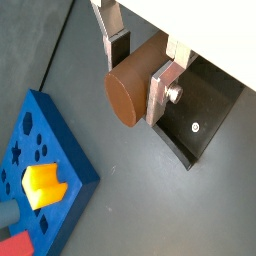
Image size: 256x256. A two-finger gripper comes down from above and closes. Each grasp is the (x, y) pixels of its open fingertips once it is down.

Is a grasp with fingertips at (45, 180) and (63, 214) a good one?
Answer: No

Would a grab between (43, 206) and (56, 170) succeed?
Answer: Yes

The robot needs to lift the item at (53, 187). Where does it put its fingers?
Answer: [[43, 156], [51, 213]]

